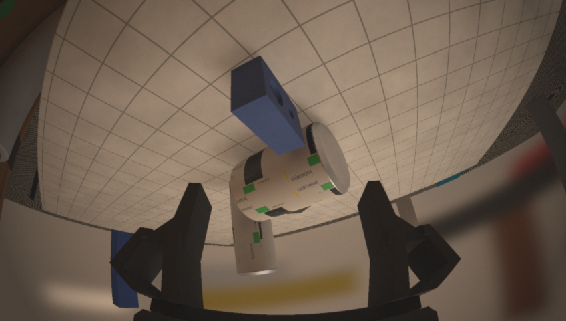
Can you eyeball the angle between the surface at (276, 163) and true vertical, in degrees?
4

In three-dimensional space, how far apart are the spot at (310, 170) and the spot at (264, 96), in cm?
8.0

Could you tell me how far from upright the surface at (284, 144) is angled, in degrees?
90

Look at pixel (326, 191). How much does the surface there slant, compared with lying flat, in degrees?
18

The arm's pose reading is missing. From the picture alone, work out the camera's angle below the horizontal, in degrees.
28

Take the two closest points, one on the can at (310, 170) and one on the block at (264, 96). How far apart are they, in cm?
0.6

